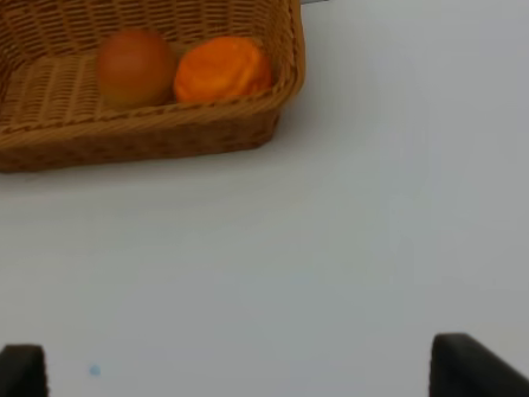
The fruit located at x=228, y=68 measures 6.9 cm across.
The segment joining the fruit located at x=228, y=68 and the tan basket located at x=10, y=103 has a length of 21.8 cm.
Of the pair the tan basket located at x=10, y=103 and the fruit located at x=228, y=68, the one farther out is the tan basket.
